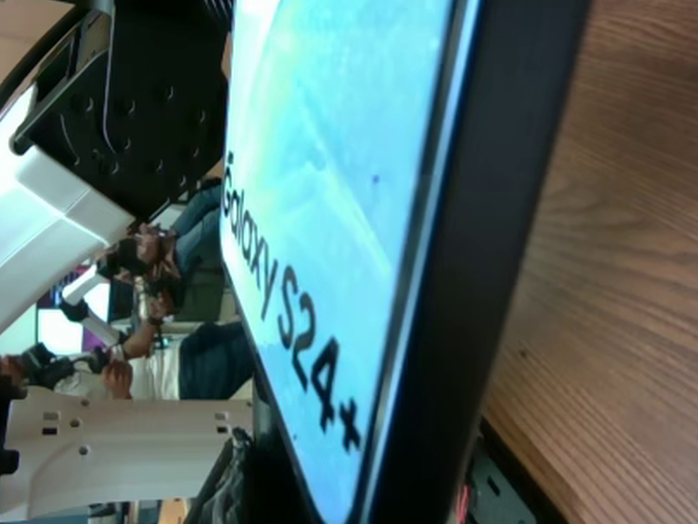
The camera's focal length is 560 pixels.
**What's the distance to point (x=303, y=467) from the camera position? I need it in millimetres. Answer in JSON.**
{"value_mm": 69}

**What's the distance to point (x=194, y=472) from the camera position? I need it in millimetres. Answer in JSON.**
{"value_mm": 370}

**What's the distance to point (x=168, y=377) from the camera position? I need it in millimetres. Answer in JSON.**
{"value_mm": 1979}

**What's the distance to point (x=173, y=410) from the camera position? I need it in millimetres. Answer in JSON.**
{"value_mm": 384}

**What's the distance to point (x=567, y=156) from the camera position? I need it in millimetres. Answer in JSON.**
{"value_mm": 423}

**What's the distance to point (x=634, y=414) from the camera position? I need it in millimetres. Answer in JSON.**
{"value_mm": 363}

